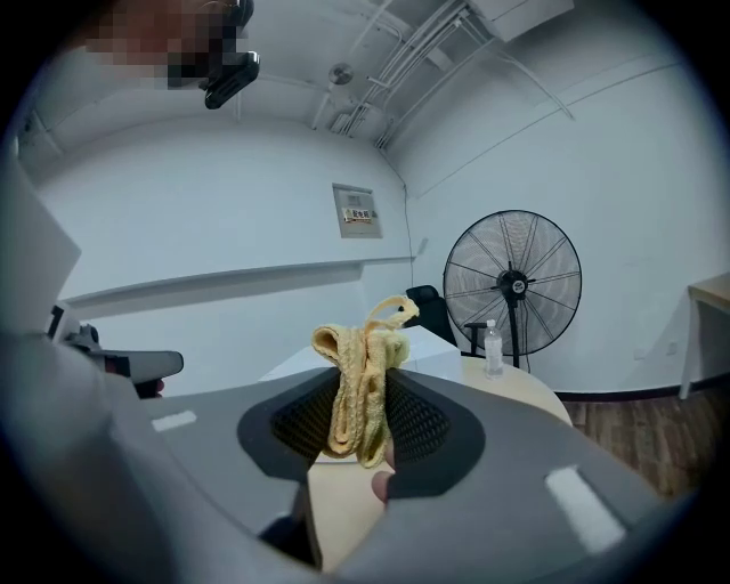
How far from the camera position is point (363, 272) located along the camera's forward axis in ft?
5.025

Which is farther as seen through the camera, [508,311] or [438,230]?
[438,230]

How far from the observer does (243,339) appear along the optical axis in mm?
1040

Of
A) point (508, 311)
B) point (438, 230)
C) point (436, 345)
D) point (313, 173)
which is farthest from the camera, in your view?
point (438, 230)

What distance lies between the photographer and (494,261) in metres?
0.800

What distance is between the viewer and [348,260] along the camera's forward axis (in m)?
1.397

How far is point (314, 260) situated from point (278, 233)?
328mm

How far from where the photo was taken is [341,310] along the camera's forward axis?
144.7cm

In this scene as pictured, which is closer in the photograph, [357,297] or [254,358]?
[254,358]

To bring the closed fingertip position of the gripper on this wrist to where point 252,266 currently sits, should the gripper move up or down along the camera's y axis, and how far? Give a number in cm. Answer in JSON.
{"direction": "up", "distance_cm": 18.1}

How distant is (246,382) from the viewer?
3.243 ft

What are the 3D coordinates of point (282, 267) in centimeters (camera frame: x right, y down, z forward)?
(-60.2, -13.0, 116.8)

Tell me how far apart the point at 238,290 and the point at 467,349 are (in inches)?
78.58

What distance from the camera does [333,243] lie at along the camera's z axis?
1350 millimetres

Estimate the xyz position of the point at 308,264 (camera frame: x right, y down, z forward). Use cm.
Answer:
(-42.6, -16.0, 123.9)

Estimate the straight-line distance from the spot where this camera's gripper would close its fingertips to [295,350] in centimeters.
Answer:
129.5

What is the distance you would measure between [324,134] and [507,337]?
95.35 inches

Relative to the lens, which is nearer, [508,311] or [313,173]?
[508,311]

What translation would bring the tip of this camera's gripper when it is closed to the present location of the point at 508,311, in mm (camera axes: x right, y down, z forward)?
(799, 95, 689)

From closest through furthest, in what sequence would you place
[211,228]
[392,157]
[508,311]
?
[508,311]
[211,228]
[392,157]

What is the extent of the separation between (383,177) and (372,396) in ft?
7.120

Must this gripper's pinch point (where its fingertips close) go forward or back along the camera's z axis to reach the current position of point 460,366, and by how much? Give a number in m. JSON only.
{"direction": "forward", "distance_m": 0.203}

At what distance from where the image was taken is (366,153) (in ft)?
5.732

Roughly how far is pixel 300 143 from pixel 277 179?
550 mm

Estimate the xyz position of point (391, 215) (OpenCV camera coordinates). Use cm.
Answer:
(27.4, -74.9, 174.3)

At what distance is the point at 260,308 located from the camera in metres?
1.138

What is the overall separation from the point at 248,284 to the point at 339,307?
73.9cm
